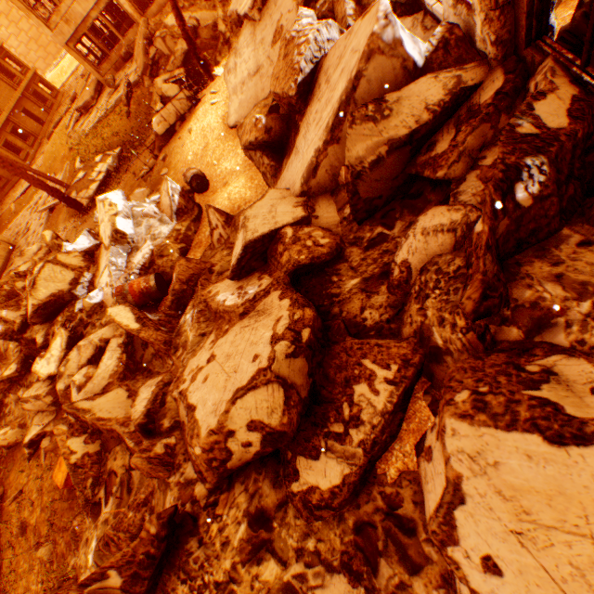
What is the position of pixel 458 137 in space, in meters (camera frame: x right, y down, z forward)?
(1.71, -1.69, 3.15)

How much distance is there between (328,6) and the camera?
6.39m

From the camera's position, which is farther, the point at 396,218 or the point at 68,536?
the point at 68,536

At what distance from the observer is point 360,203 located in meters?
3.75

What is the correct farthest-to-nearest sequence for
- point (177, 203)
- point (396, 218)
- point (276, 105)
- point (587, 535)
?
point (177, 203) > point (276, 105) > point (396, 218) > point (587, 535)

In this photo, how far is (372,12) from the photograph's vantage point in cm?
341

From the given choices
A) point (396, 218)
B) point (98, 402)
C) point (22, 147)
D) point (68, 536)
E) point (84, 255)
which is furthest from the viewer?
point (22, 147)

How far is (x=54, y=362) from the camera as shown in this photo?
6645mm

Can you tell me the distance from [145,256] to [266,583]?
630 cm

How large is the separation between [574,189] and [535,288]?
3.03 feet

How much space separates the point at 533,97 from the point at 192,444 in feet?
12.9

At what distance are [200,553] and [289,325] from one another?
2134 mm

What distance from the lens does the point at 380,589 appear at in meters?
2.29

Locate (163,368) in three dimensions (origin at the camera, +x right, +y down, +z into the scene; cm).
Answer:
(-236, 126, 526)

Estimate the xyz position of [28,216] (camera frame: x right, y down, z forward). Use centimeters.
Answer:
(-2084, -623, 2303)

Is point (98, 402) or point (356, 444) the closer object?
point (356, 444)

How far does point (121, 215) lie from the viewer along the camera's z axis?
7.36 metres

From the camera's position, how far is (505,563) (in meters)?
1.61

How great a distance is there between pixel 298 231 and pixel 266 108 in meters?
4.11

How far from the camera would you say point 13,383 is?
8062mm

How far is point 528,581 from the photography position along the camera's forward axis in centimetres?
156

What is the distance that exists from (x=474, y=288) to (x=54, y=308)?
972 centimetres

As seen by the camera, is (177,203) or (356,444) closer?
(356,444)
